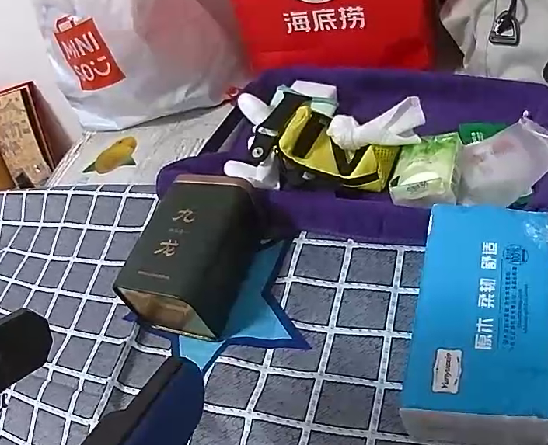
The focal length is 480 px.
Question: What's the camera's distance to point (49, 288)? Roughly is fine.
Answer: 19 inches

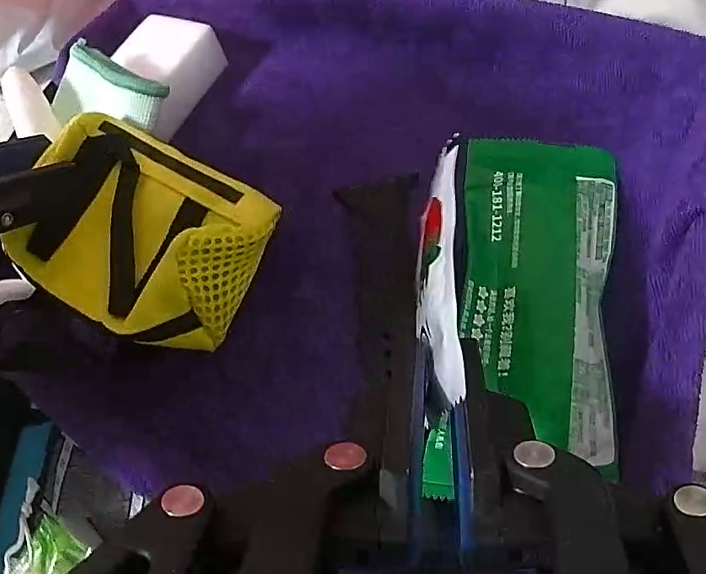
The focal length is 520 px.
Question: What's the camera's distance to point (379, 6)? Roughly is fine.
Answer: 8 inches

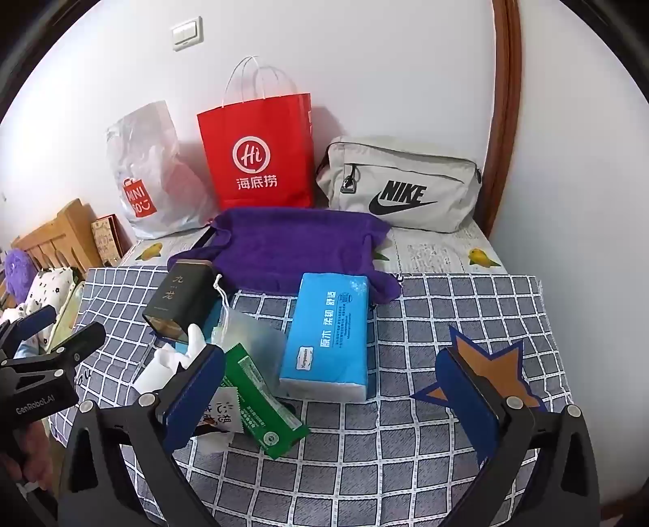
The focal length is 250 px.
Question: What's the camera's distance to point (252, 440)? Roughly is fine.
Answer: 9 inches

